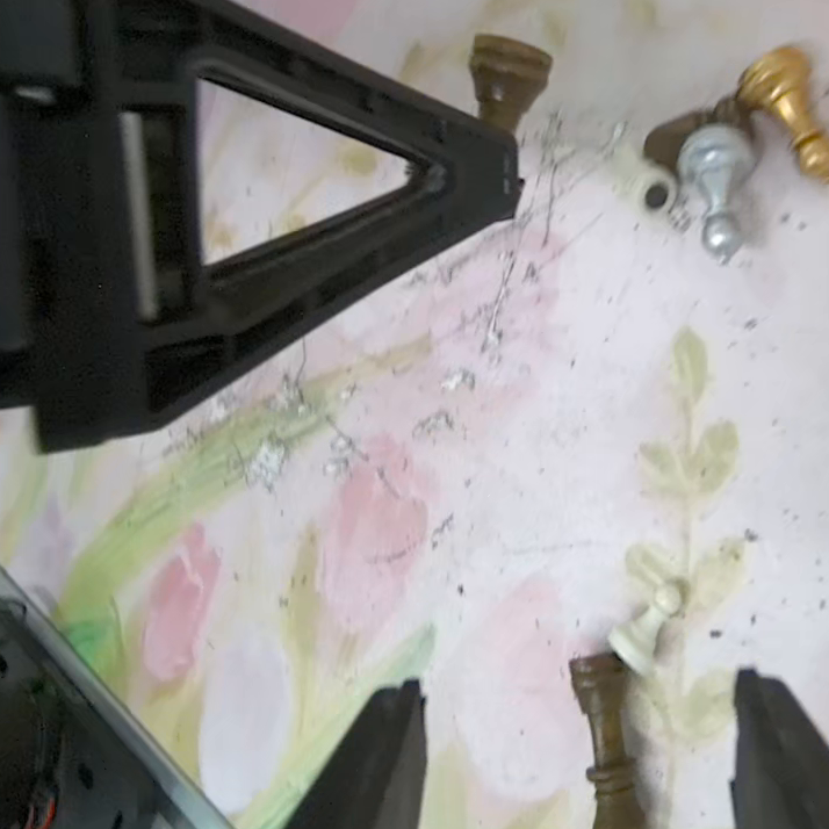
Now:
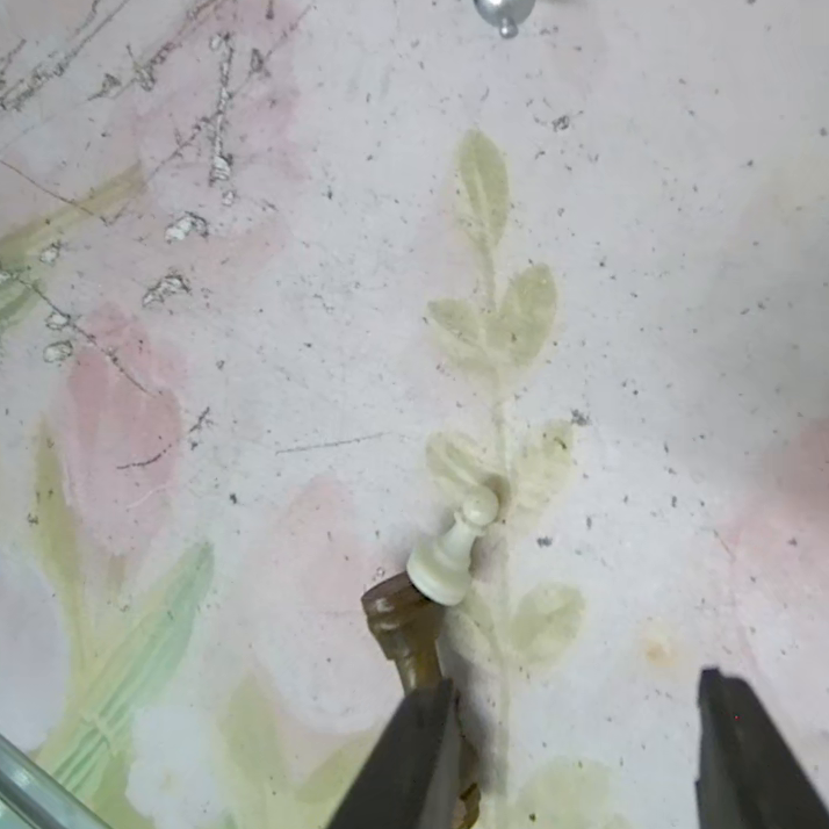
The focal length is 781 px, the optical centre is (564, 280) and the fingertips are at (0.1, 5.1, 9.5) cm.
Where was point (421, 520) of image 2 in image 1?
[616, 612]
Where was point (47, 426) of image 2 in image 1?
[313, 525]
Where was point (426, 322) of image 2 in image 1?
[636, 458]
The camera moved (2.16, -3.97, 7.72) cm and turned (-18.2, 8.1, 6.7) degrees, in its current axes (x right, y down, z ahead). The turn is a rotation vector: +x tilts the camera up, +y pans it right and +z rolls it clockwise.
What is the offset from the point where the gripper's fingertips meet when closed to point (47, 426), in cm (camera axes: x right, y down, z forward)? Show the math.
Match in image 1: (313, 525)
Lens distortion: small
Without the rotation = (313, 525) rotated by (18.2, -8.1, -6.7) degrees = (218, 309)
Parallax in x = 218 − 47 = 171 px
Pixels from centre = 218 − 564 = -346 px
Depth = (focal length × move right − pixels from centre × move ahead) / parallax = (781 × 2.16 − (-346) × 7.72) / 171 = (1686.96 − (-2671.12)) / 171 = 4358.08 / 171 = 25.5 cm
Right of the camera ≈ -16.9 cm
Down from the camera ≈ 4.5 cm
Offset = (right, down, depth) − fingertips = (-16.9, 4.5, 25.5) − (0.1, 5.1, 9.5) = (-17.0, -0.6, 16.0) cm
Is that point where the fingertips would close? no
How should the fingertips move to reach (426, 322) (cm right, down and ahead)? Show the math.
Match in image 1: (636, 458)
Lens distortion: small, but non-square pixels can throw off triangulation
Depth by eye ≈ 19.1 cm
Right of the camera = (x − centre x) × depth / focal length = (426 − 564) × 19.1 / 781 = -3.4 cm
Down from the camera = (y − centre y) × depth / focal length = (322 − 280) × 19.1 / 781 = 1.0 cm
Offset = (right, down, depth) − fingertips = (-3.4, 1.0, 19.1) − (0.1, 5.1, 9.5) = (-3.5, -4.1, 9.6) cm
Is that point where the fingertips would close? no
